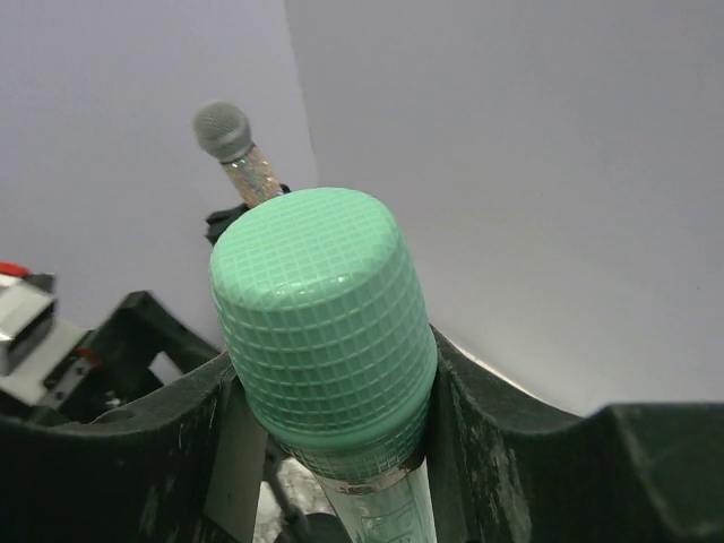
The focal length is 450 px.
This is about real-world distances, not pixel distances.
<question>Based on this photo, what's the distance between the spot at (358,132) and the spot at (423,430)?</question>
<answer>23.4 inches</answer>
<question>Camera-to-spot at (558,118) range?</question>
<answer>16.6 inches</answer>
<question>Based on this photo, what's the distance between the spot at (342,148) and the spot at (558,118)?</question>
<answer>14.0 inches</answer>
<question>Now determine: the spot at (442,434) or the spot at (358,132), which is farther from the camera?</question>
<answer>the spot at (358,132)</answer>
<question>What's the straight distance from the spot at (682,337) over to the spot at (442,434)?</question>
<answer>18.1 inches</answer>
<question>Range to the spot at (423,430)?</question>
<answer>4.3 inches</answer>
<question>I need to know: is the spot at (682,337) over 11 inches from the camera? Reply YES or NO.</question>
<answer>YES</answer>
